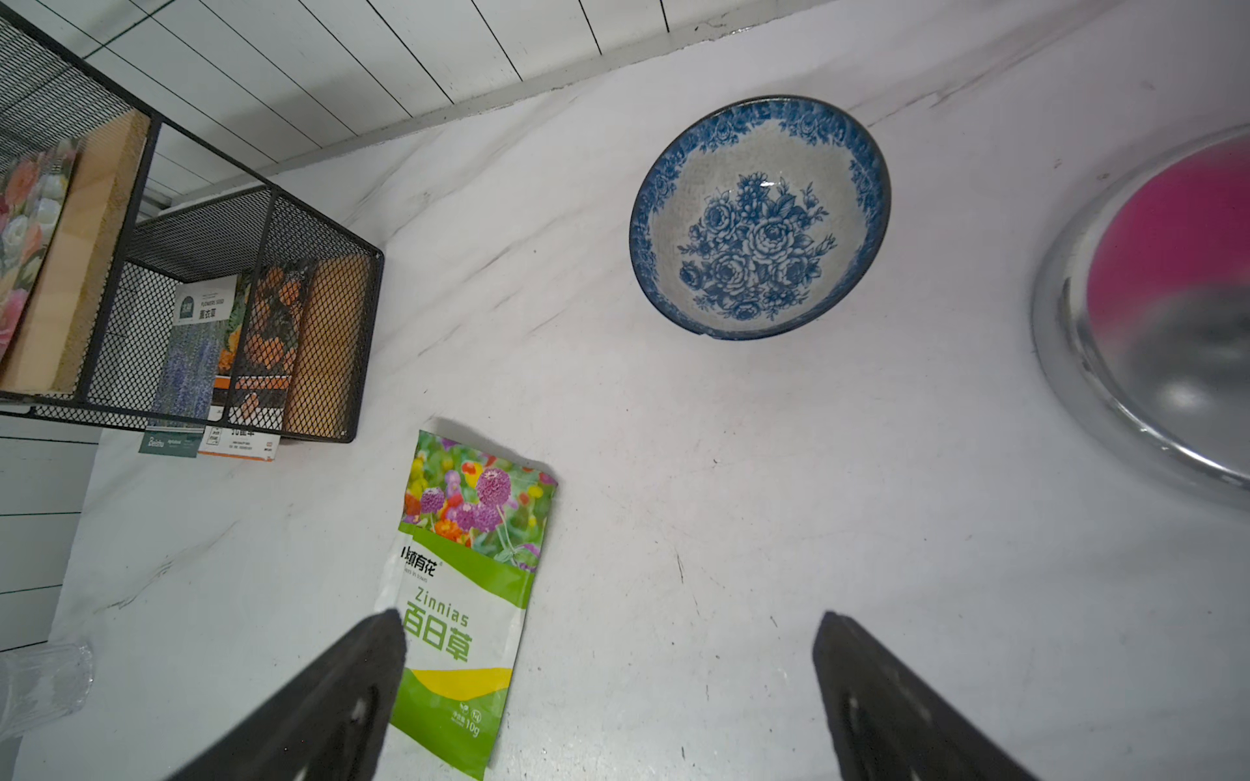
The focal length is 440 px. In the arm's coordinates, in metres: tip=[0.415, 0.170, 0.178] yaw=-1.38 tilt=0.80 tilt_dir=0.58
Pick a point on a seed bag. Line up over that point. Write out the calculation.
Seed bag: pixel (458, 581)
Going straight down, the gripper lands at: (722, 568)
Offset right in the picture ≈ -0.174 m
Offset up in the picture ≈ -0.015 m
Picture right, in the arm's axes = (cos(yaw), sin(yaw)) = (cos(-1.38), sin(-1.38)) = (0.190, -0.982)
Picture up, in the arm's axes = (-sin(yaw), cos(yaw)) = (0.982, 0.190)
Move = offset right · picture right + offset up · picture up = -0.174 · (0.190, -0.982) + (-0.015) · (0.982, 0.190) = (-0.048, 0.168) m
New position = tip + move = (0.415, 0.170) + (-0.048, 0.168) = (0.367, 0.338) m
Length of the move = √((-0.048)² + 0.168²) = 0.175 m
Lined up to begin with (within 0.02 m)? 0.175 ≥ 0.02, so no
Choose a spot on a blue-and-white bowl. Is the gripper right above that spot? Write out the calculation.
Blue-and-white bowl: pixel (762, 207)
Going straight down, the gripper lands at: (722, 568)
Offset right in the picture ≈ 0.036 m
Offset up in the picture ≈ 0.188 m
Picture right, in the arm's axes = (cos(yaw), sin(yaw)) = (cos(-1.38), sin(-1.38)) = (0.190, -0.982)
Picture up, in the arm's axes = (-sin(yaw), cos(yaw)) = (0.982, 0.190)
Move = offset right · picture right + offset up · picture up = 0.036 · (0.190, -0.982) + 0.188 · (0.982, 0.190) = (0.191, 0.000) m
New position = tip + move = (0.415, 0.170) + (0.191, 0.000) = (0.606, 0.170) m
Length of the move = √(0.191² + 0.000²) = 0.191 m
Lined up (within 0.02 m)? 0.191 ≥ 0.02, so no
